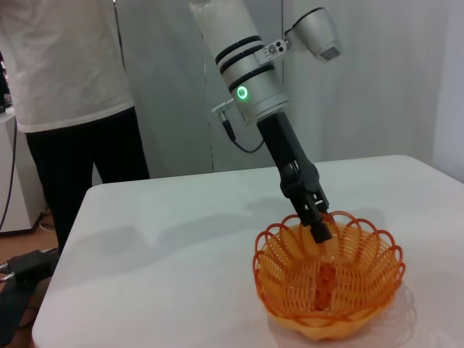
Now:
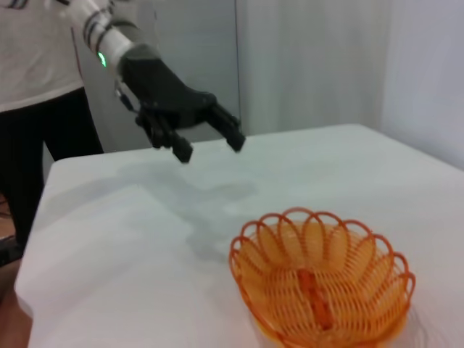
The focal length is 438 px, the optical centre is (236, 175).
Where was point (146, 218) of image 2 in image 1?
[174, 256]
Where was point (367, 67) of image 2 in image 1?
[421, 97]
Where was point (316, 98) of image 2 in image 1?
[364, 126]
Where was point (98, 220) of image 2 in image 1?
[125, 255]
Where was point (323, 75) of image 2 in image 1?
[373, 103]
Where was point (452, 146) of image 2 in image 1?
out of view
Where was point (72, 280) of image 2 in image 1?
[90, 323]
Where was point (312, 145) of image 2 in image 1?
[357, 181]
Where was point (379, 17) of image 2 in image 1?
[435, 46]
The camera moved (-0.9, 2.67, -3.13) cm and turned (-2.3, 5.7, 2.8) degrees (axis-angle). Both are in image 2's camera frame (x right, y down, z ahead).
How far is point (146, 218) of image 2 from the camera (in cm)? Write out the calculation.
In image 1: (174, 256)
Lens distortion: small
With the camera's turn undone = (174, 256) rotated by (2.3, -5.7, -2.8) degrees = (133, 243)
Shift in y = 243 − 218 = 25 px
Pixels from centre = 243 − 175 = 68 px
Depth = (focal length × move down − pixels from centre × move ahead) / shift = (438 × 2.67 − 68 × (-3.13)) / 25 = (1169.46 − (-212.84)) / 25 = 1382.3 / 25 = 55.3 cm
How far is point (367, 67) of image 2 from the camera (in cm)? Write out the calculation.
In image 1: (421, 97)
Lens distortion: small
With the camera's turn undone = (421, 97) rotated by (2.3, -5.7, -2.8) degrees = (369, 74)
Shift in y = 74 − 67 = 7 px, too small to triangulate
Estimated depth ≈ 113.1 cm
